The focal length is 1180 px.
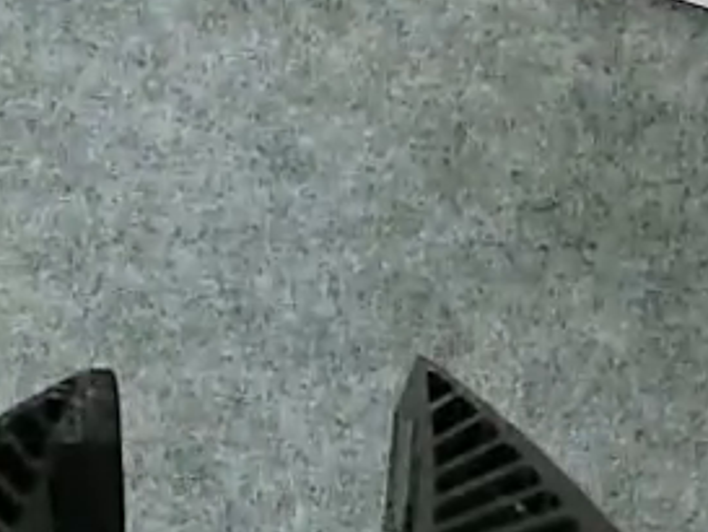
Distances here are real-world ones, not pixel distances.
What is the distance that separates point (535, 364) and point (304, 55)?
82 mm

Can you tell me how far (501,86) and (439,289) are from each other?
4.6 centimetres

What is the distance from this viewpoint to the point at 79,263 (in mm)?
249

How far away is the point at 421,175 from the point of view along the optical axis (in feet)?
0.846

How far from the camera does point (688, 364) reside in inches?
10.42

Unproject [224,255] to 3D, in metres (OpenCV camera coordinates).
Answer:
(-0.028, -0.002, 0.253)

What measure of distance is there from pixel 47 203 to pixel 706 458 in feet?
0.489

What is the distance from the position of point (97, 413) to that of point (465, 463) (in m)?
0.038

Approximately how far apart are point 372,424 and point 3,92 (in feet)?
0.352

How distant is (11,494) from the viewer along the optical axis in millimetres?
108

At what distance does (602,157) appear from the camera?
0.263 metres

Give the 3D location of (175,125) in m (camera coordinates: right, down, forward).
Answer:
(-0.038, -0.030, 0.252)

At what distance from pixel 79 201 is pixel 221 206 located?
0.031 meters

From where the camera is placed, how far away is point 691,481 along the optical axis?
26.4cm

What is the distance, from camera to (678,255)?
10.41 inches

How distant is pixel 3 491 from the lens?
0.108 metres

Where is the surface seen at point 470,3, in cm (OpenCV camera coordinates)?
(2.5, -5.7, 25.9)

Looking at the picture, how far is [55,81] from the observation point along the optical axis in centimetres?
24.9
